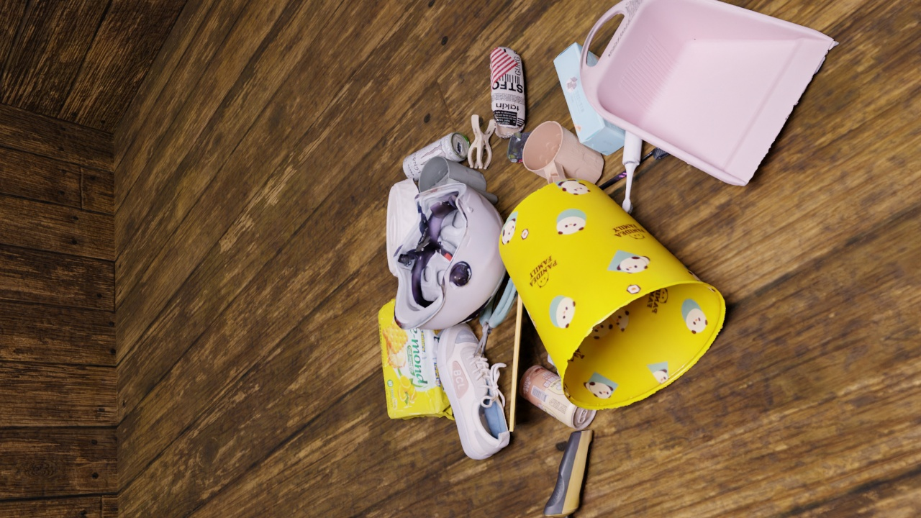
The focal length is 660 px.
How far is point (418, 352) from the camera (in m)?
1.207
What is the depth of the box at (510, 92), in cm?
121.4
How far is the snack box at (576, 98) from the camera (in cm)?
105.2
